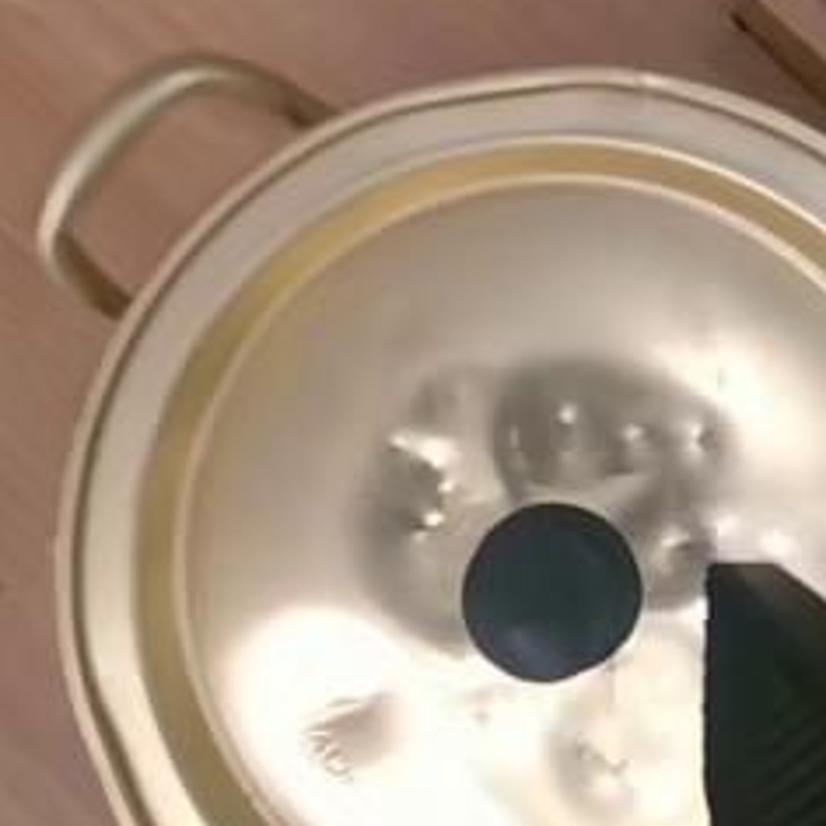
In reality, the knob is 2.4cm wide.
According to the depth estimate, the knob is 17.5cm from the camera.
